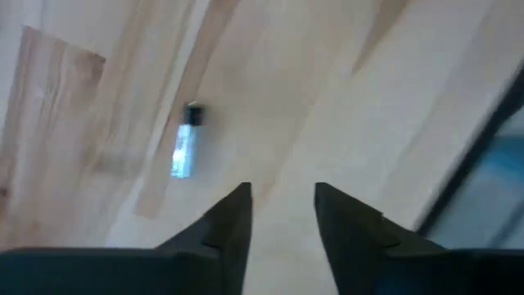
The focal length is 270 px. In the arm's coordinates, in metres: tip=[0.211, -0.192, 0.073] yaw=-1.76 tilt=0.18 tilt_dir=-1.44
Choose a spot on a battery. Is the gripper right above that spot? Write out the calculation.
Battery: at (184, 152)
Where the gripper would land: (258, 142)
Offset right in the image ≈ -0.051 m
Offset up in the image ≈ -0.005 m
Image right, in the arm's axes = (cos(yaw), sin(yaw)) = (cos(-1.76), sin(-1.76)) = (-0.188, -0.982)
Image up, in the arm's axes = (-sin(yaw), cos(yaw)) = (0.982, -0.188)
Move = offset right × image right + offset up × image up = -0.051 × (-0.188, -0.982) + (-0.005) × (0.982, -0.188) = (0.005, 0.051) m
New position = tip + move = (0.211, -0.192) + (0.005, 0.051) = (0.216, -0.141) m
Distance to move = √(0.005² + 0.051²) = 0.051 m
Lined up (within 0.02 m)? 0.051 ≥ 0.02, so no
